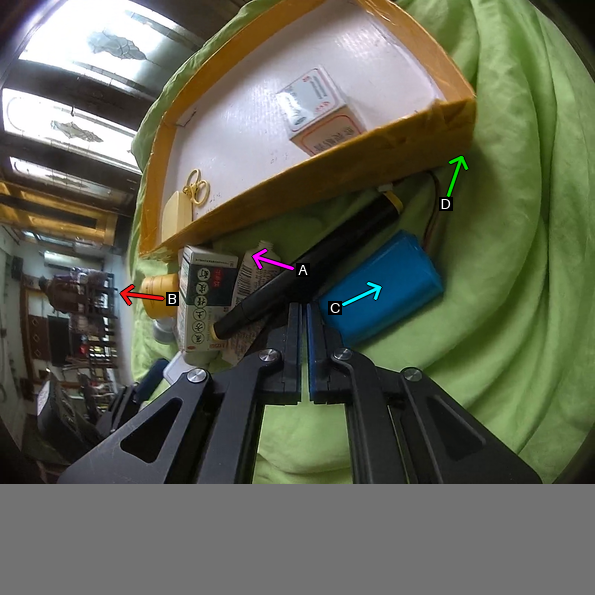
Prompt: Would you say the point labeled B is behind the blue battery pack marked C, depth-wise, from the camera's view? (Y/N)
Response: Y

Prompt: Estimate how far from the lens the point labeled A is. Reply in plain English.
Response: The depth of the point labeled A is 145 mm.

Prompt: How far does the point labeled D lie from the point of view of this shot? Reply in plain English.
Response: The distance from the camera to the point labeled D is 84 mm.

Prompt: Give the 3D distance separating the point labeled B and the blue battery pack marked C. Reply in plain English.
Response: Going straight from the point labeled B to the blue battery pack marked C covers 3045 mm.

